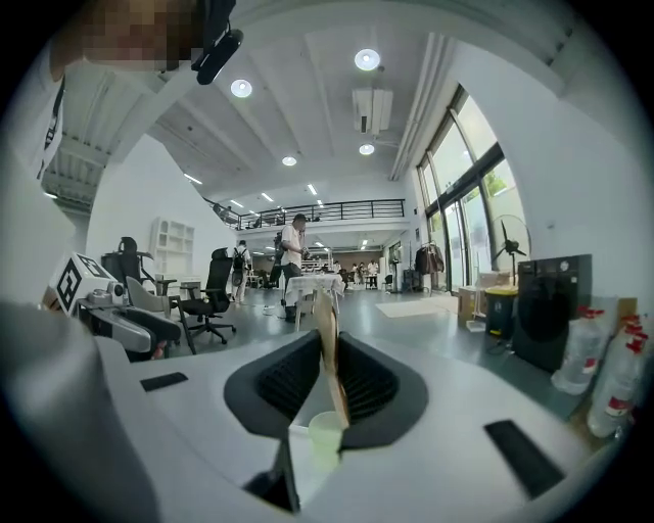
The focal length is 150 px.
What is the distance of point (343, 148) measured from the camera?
17.257 feet

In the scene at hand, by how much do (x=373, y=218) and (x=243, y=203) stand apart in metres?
7.367

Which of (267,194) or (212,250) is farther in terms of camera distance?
(267,194)

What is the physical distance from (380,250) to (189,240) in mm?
6766

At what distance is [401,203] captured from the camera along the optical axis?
217.20 inches

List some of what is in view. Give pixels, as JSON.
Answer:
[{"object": "sleeve", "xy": [330, 351]}, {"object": "pale green cup", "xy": [325, 434]}]

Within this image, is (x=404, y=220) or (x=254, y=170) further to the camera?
(x=254, y=170)

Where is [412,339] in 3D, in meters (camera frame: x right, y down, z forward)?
(0.940, 0.935, 1.476)

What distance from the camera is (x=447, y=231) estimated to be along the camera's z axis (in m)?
3.304

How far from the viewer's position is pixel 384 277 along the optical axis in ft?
20.728

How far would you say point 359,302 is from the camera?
11.866 feet

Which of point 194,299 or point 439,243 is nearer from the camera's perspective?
point 194,299

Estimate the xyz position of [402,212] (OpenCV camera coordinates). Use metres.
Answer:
(2.844, -1.693, 5.492)

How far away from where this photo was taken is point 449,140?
2555mm

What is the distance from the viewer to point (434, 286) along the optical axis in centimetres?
398.2

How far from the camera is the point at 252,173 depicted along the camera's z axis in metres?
6.385

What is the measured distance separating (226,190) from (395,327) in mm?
9071

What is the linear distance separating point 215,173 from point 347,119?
20.623 ft
